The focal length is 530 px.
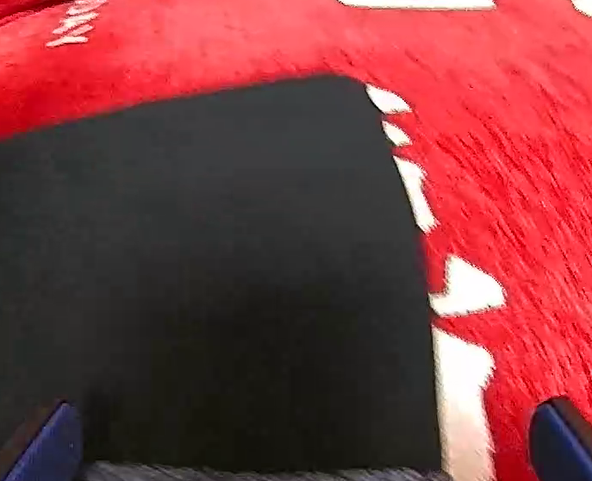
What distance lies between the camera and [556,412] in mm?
99

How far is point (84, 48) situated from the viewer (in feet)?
1.124

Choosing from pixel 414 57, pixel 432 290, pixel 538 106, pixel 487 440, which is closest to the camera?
pixel 487 440

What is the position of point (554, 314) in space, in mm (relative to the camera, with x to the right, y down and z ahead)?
(95, 27, 177)

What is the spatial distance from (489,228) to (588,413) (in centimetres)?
8.3

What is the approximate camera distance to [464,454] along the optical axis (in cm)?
15.3

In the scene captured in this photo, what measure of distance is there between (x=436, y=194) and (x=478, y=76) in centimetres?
10.3

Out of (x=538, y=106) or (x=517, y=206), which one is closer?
(x=517, y=206)

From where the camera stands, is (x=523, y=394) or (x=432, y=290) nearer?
(x=523, y=394)

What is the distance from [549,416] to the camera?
0.100 metres

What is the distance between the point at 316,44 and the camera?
309 millimetres

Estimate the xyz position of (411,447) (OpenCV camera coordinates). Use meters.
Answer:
(0.030, 0.054, 0.128)

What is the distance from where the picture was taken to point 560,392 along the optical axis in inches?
6.30

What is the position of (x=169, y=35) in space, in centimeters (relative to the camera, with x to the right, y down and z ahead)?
(-8.7, -14.0, 33.8)

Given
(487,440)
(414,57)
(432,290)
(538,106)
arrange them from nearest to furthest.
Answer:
(487,440) < (432,290) < (538,106) < (414,57)

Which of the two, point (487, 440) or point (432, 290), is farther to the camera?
point (432, 290)

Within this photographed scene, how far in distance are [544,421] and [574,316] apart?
8.9 cm

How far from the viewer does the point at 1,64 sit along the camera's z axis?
0.354 m

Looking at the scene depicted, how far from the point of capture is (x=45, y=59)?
1.122ft

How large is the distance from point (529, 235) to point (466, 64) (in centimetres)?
13.2

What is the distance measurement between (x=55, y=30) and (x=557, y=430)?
43.7 centimetres

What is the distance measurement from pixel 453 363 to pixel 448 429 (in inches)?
0.93

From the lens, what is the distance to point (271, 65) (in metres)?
0.293
